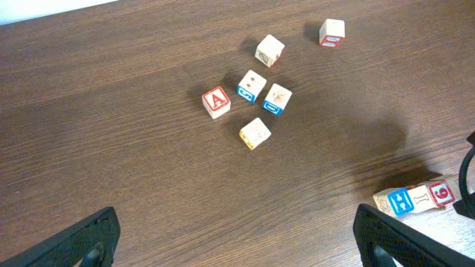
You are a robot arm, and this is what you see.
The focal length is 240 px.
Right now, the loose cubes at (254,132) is 9 inches from the gripper tips.
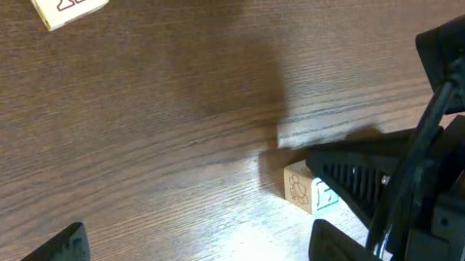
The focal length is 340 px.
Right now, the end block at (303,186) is 7 inches from the gripper tips.
